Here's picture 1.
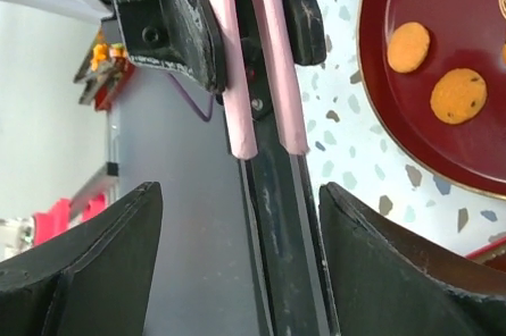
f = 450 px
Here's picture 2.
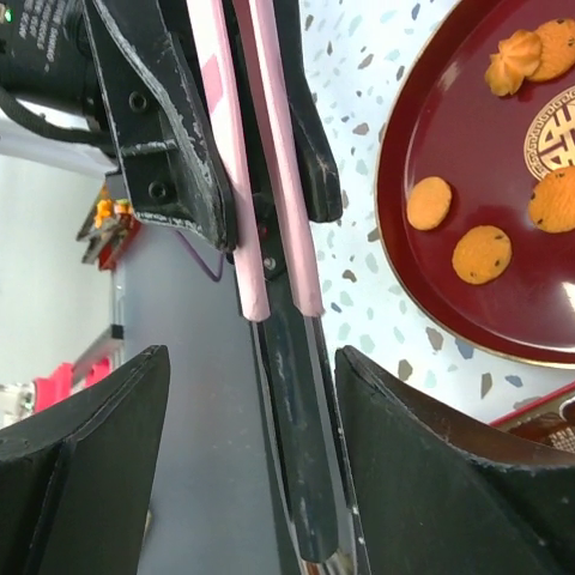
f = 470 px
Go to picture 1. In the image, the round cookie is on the right.
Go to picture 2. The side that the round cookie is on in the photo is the right.
